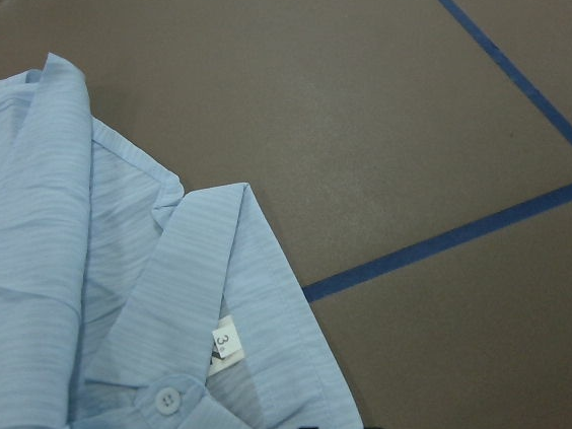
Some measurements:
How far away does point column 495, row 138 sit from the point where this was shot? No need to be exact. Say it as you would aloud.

thirty centimetres

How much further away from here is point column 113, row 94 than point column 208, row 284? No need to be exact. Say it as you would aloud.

ten centimetres

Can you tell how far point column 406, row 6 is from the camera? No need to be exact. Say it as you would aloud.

thirty-eight centimetres

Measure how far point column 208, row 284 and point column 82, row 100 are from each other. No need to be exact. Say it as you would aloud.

eighteen centimetres

